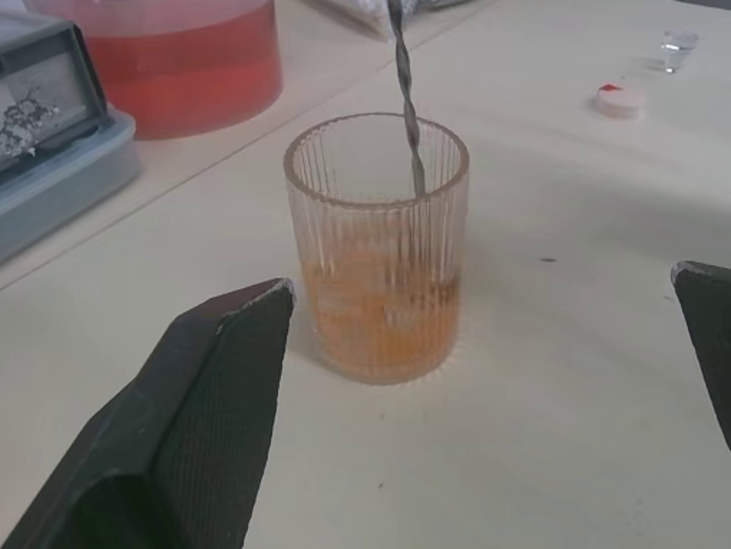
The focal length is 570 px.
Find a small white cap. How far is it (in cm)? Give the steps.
Location: (619, 102)
Edge pixels: (595, 98), (644, 106)
Size in pixels = sqrt((644 - 595)**2 + (106 - 98)**2) = 50 px
Physical size ~ 3.7 cm
Distance = focal length * physical size / size in pixels = 570 * 3.7 / 50 = 42.2 cm
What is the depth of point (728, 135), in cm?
40.4
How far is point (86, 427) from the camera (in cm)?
6.1
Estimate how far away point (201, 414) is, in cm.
6.5
